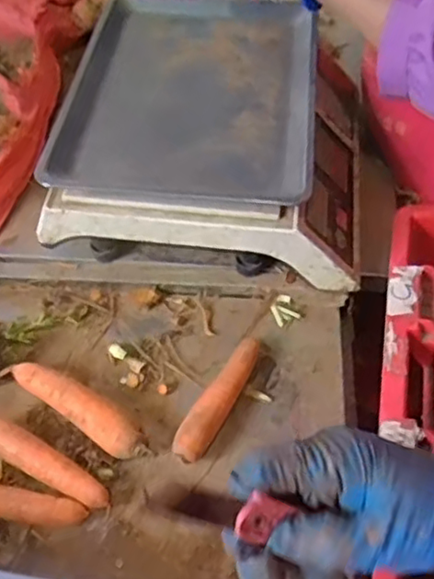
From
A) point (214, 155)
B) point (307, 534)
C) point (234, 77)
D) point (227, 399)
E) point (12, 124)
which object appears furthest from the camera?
point (12, 124)

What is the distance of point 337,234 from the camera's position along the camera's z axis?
640 mm

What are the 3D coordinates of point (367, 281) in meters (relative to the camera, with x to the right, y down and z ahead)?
(0.155, -0.008, 0.668)

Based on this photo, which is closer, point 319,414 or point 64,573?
point 64,573

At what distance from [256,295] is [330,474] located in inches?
15.77

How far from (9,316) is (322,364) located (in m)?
0.325

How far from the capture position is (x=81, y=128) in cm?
67.1

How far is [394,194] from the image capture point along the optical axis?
72.7 centimetres

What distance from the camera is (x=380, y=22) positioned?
1.966 feet

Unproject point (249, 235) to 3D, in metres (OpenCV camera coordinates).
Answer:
(0.030, -0.049, 0.595)

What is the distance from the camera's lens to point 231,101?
0.684m

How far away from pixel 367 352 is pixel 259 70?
1.073ft

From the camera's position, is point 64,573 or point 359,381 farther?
point 359,381

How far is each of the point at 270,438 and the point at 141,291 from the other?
0.678 ft

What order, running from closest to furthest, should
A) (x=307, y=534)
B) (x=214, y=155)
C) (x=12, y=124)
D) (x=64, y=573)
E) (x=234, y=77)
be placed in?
1. (x=307, y=534)
2. (x=64, y=573)
3. (x=214, y=155)
4. (x=234, y=77)
5. (x=12, y=124)

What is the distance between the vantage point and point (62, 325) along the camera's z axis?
2.103ft

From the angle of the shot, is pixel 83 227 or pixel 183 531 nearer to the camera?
pixel 183 531

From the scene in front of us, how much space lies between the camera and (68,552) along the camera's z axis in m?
0.508

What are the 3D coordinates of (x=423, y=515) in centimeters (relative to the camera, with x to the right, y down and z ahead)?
(8.8, 9.6, 27.1)

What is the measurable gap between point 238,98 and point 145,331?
0.261 metres

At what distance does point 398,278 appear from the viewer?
631mm

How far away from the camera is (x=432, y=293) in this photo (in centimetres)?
63.0

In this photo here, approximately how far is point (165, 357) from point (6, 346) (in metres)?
0.148
